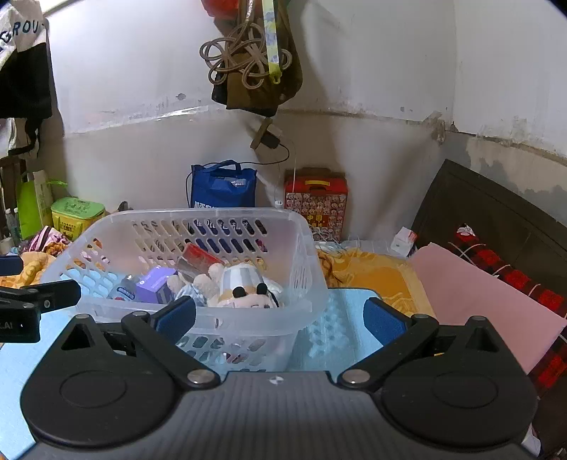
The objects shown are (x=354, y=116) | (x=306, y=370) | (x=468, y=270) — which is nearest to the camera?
(x=306, y=370)

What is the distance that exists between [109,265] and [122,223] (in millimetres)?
63

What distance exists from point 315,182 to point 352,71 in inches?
19.27

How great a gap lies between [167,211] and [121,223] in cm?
7.6

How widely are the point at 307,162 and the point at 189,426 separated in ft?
3.482

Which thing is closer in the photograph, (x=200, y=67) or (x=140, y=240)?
(x=140, y=240)

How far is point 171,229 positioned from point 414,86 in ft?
3.625

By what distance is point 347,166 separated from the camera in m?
1.054

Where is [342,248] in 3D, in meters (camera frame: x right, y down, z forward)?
(0.282, 0.048, 1.177)

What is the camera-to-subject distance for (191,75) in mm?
826

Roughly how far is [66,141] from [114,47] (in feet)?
1.577

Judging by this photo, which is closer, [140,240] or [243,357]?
[243,357]

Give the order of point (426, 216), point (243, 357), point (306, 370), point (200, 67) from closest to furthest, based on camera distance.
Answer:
point (243, 357), point (306, 370), point (200, 67), point (426, 216)

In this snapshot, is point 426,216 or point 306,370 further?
point 426,216

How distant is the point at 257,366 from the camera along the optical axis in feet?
0.762

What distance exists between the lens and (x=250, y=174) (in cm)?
97.7

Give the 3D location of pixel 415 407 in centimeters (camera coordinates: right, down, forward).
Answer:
(2.8, 3.5, 4.1)

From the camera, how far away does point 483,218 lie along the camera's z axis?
746 millimetres

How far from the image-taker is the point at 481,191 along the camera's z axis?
2.553ft

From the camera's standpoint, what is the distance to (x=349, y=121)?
96.3cm

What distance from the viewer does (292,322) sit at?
179 mm

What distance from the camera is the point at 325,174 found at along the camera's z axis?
3.480ft

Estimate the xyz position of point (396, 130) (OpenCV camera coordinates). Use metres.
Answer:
(0.493, -0.458, 0.980)
